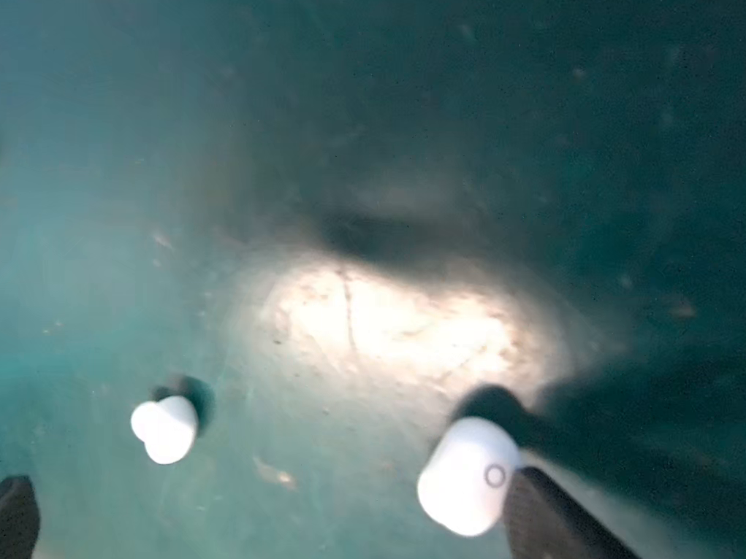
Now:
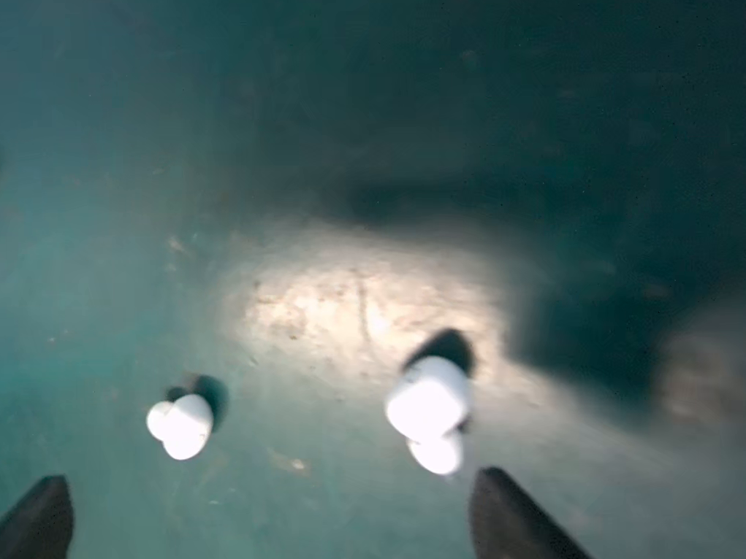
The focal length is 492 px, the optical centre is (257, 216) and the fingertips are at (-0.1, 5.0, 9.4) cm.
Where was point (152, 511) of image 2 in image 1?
[142, 511]
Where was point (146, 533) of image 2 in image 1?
[137, 534]
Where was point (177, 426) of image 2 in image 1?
[160, 428]
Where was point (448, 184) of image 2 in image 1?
[441, 179]
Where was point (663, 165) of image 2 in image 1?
[694, 158]
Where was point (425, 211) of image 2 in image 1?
[416, 208]
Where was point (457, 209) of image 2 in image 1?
[451, 206]
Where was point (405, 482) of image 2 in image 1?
[395, 506]
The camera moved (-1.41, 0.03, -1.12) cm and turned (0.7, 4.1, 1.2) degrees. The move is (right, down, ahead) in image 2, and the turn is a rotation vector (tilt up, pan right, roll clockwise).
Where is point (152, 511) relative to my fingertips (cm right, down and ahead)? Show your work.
In image 1: (142, 511)
Lens distortion: small
Corrected for the turn = (142, 511) rotated by (-0.7, -4.1, -1.2) degrees = (110, 528)
Disparity in x = 110 − 152 = -42 px
Pixels from centre = 110 − 257 = -147 px
Depth = (focal length × move right − pixels from centre × move ahead) / disparity = (492 × (-1.41) − (-147) × (-1.12)) / (-42) = (-693.72 − 164.64) / (-42) = -858.36 / (-42) = 20.4 cm
Right of the camera ≈ -4.4 cm
Down from the camera ≈ 11.5 cm
From the fingertips = (right, down, depth) − fingertips = (-4.4, 11.5, 20.4) − (-0.1, 5.0, 9.4) = (-4.3, 6.5, 11.0) cm
Would closing now pinch that exact spot? no
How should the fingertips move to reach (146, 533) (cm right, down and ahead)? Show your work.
In image 1: (137, 534)
Lens distortion: small
Corrected for the turn = (137, 534) rotated by (-0.7, -4.1, -1.2) degrees = (105, 552)
Disparity in x = 105 − 146 = -41 px
Pixels from centre = 105 − 257 = -152 px
Depth = (focal length × move right − pixels from centre × move ahead) / disparity = (492 × (-1.41) − (-152) × (-1.12)) / (-41) = (-693.72 − 170.24) / (-41) = -863.96 / (-41) = 21.1 cm
Right of the camera ≈ -4.8 cm
Down from the camera ≈ 12.8 cm
From the fingertips = (right, down, depth) − fingertips = (-4.8, 12.8, 21.1) − (-0.1, 5.0, 9.4) = (-4.7, 7.8, 11.7) cm
Would closing now pinch that exact spot? no
